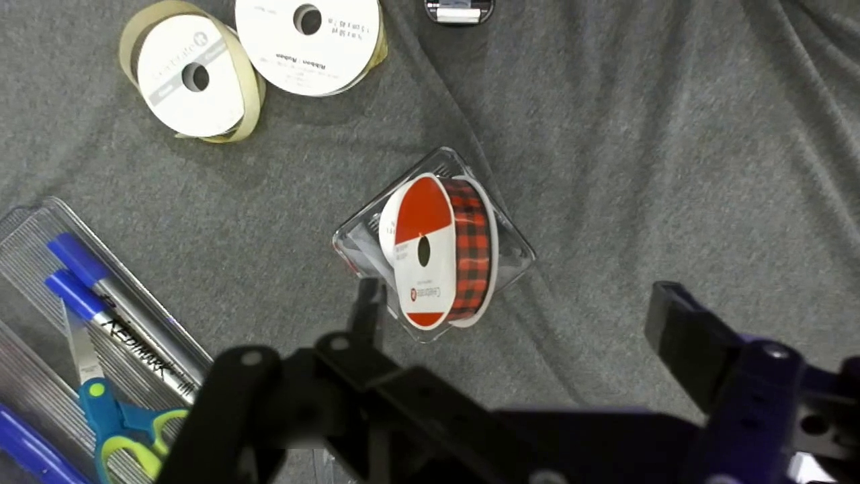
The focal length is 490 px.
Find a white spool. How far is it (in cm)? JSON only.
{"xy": [183, 48], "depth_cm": 35.0}
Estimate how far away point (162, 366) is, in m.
0.402
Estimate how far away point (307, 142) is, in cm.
37.9
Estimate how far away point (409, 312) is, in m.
0.325
